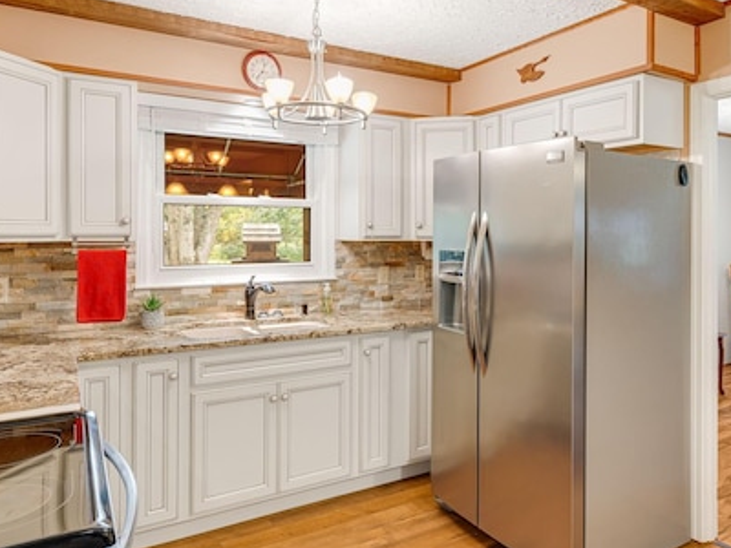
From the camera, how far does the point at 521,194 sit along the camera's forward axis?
2.43 meters

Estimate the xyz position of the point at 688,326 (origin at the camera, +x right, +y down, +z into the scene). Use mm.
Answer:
(1418, 229, 2593)

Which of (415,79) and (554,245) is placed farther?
(415,79)

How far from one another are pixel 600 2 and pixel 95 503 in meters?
2.65

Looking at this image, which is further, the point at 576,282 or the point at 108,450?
the point at 576,282

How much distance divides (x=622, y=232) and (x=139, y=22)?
2339mm

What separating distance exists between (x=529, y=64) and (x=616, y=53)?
1.97 ft

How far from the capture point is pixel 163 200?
11.1 ft

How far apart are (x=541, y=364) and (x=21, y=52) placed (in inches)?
99.8

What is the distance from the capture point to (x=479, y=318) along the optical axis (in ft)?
8.66

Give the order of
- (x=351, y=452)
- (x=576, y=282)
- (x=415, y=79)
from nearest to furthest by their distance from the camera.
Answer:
(x=576, y=282) → (x=351, y=452) → (x=415, y=79)

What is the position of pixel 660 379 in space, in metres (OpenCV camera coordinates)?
(1.23, 0.44, 2.47)

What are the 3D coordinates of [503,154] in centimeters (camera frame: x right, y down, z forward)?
(58, -50, 253)

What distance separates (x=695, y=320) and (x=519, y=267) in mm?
884

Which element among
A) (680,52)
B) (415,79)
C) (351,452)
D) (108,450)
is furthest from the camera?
(415,79)

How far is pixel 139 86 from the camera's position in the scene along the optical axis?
311 cm

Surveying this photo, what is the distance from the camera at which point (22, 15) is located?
2804 millimetres

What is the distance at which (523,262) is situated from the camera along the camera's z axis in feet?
7.94

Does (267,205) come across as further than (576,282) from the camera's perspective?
Yes

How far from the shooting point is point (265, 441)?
295 centimetres

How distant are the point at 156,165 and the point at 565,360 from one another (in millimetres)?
2296

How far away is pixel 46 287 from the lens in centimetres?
302

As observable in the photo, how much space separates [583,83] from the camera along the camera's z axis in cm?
286
